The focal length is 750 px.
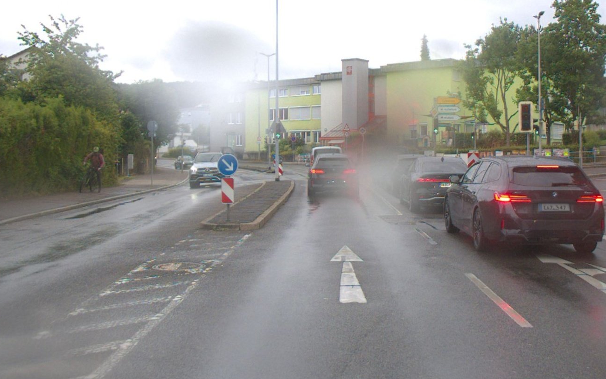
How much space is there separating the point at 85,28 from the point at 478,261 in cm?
5171

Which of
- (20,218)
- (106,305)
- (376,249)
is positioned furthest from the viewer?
(20,218)

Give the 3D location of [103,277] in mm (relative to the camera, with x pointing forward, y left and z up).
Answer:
(9485, 2443, -1032)

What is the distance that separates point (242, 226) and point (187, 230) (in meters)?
1.09

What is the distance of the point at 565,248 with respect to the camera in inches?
438

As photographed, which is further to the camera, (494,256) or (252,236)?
(252,236)

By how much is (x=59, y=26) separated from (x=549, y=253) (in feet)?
170

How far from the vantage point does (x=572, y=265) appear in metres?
10.9

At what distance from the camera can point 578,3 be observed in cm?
6640

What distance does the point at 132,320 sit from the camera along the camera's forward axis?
271 inches

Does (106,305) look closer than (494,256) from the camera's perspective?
Yes

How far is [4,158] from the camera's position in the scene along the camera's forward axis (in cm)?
2413

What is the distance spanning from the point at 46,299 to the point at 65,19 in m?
53.1

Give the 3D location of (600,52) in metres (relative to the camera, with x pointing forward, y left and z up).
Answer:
(63.53, -25.73, 11.32)

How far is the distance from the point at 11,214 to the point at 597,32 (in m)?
58.0

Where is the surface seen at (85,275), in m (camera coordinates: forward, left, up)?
(9.64, 2.71, -1.02)

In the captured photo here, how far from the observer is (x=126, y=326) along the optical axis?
6.74m

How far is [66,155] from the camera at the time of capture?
101ft

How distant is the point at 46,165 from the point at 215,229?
1530cm

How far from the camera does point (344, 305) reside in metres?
7.59

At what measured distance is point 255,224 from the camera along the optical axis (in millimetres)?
15316

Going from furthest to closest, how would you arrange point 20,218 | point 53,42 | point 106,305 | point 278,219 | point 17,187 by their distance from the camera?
point 53,42 > point 17,187 > point 20,218 > point 278,219 > point 106,305
